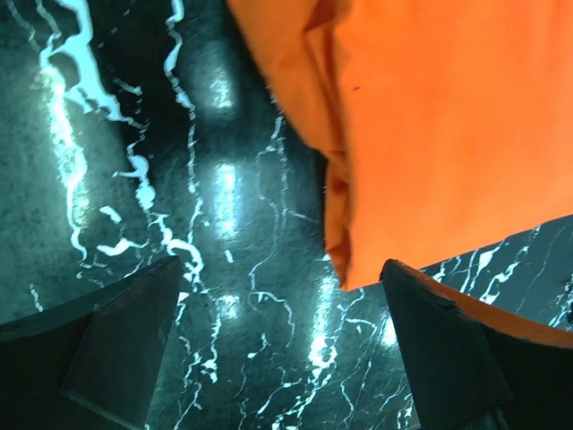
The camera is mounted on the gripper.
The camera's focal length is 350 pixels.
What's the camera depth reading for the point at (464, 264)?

approximately 29.1 centimetres

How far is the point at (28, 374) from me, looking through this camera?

approximately 6.2 centimetres

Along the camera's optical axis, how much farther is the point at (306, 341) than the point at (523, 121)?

approximately 9.7 centimetres

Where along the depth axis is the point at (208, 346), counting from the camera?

approximately 24.3 centimetres

